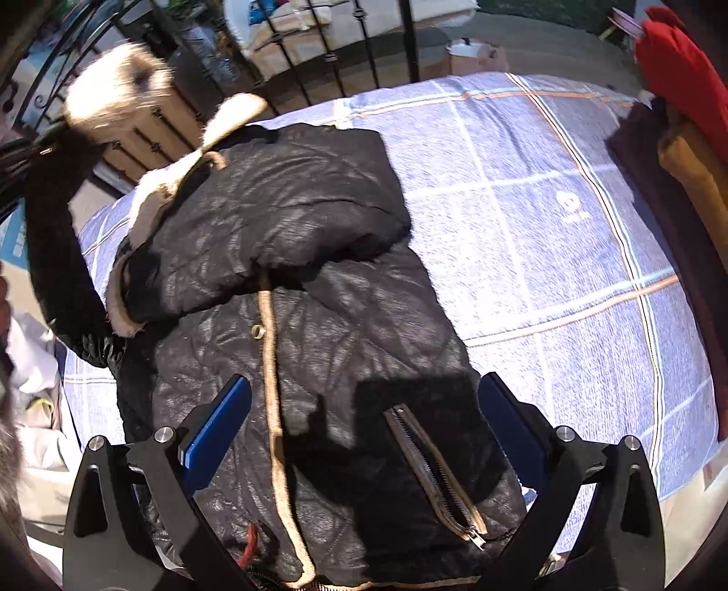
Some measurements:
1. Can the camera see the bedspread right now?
yes
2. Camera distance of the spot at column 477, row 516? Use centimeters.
16.9
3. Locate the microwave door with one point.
microwave door not visible
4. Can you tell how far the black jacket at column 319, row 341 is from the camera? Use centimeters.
24.9
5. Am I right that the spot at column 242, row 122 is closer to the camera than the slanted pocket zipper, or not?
no
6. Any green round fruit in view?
no
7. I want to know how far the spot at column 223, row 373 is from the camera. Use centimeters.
25.6
